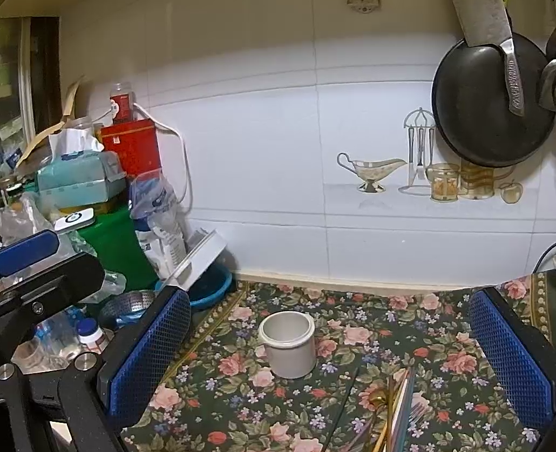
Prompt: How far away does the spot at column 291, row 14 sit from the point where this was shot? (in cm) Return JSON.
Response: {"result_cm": 54.8}

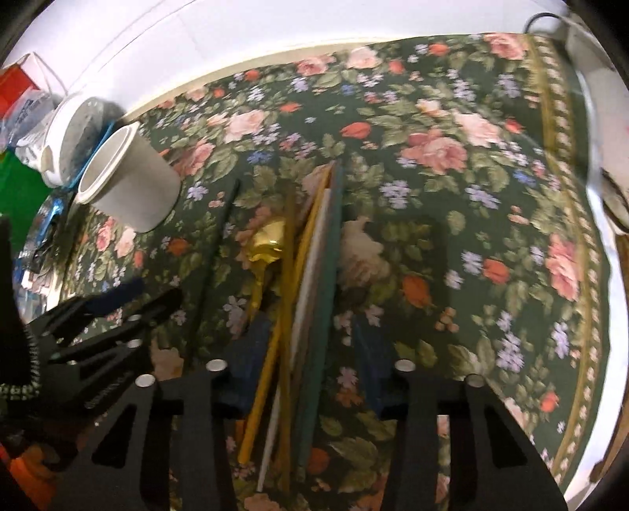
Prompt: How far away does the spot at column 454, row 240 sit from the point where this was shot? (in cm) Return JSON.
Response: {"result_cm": 14.2}

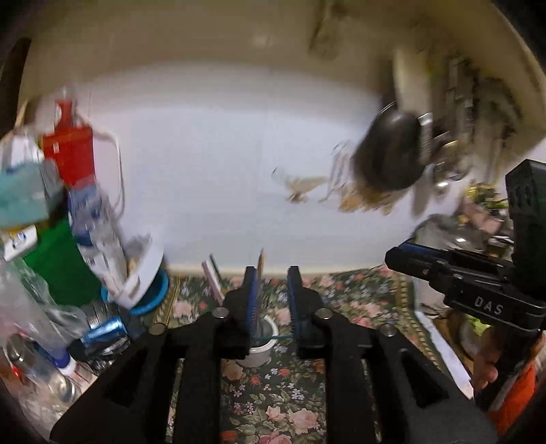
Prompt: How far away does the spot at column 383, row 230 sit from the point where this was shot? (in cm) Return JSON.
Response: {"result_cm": 58.3}

